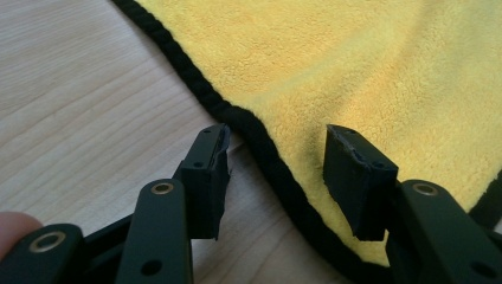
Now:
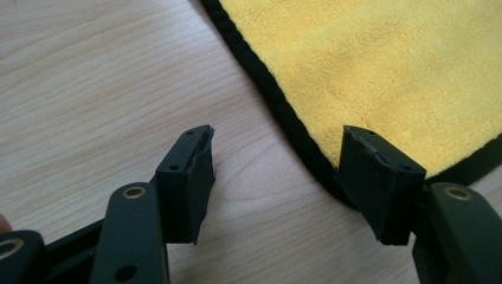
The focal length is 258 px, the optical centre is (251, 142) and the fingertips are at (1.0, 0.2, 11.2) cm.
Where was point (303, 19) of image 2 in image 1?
[287, 66]
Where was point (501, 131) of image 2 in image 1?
[499, 169]
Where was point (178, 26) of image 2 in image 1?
[146, 92]
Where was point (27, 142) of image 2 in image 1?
out of view
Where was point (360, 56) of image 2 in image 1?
[351, 100]
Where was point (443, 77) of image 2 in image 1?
[432, 113]
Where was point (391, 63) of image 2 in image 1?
[377, 105]
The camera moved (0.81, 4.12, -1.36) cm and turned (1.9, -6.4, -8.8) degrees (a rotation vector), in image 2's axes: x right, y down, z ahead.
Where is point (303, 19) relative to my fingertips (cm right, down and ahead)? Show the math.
Match in image 1: (287, 66)
Lens distortion: small
Corrected for the turn = (287, 66) rotated by (-1.9, 6.4, 8.8) degrees = (327, 82)
Parallax in y = 82 - 19 = 63 px
Pixels from centre = 82 - 142 = -60 px
Depth = (focal length * move down - pixels from centre * move ahead) / parallax = (258 * 4.12 - (-60) * (-1.36)) / 63 = (1062.96 - 81.6) / 63 = 981.36 / 63 = 15.6 cm
Right of the camera = (x - centre x) * depth / focal length = (303 - 251) * 15.6 / 258 = 3.1 cm
Down from the camera = (y - centre y) * depth / focal length = (19 - 142) * 15.6 / 258 = -7.4 cm
From the fingertips = (right, down, depth) - fingertips = (3.1, -7.4, 15.6) - (1.0, 0.2, 11.2) = (2.1, -7.6, 4.4) cm
Between the fingers? no
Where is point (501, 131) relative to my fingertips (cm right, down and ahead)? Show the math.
Match in image 1: (499, 169)
Lens distortion: small
Corrected for the turn = (499, 169) rotated by (-1.9, 6.4, 8.8) degrees = (554, 227)
Parallax in y = 227 - 131 = 96 px
Pixels from centre = 227 - 142 = 85 px
Depth = (focal length * move down - pixels from centre * move ahead) / parallax = (258 * 4.12 - 85 * (-1.36)) / 96 = (1062.96 - (-115.6)) / 96 = 1178.56 / 96 = 12.3 cm
Right of the camera = (x - centre x) * depth / focal length = (501 - 251) * 12.3 / 258 = 11.9 cm
Down from the camera = (y - centre y) * depth / focal length = (131 - 142) * 12.3 / 258 = -0.5 cm
From the fingertips = (right, down, depth) - fingertips = (11.9, -0.5, 12.3) - (1.0, 0.2, 11.2) = (10.9, -0.7, 1.1) cm
Between the fingers? no
